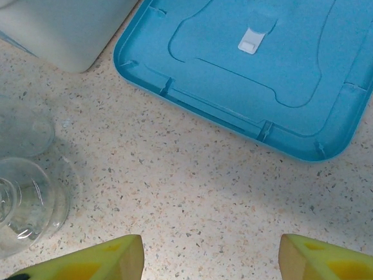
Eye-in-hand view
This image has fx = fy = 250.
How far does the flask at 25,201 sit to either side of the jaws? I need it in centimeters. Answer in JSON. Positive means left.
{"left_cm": 14.4}
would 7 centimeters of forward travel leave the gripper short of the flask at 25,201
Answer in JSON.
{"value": true}
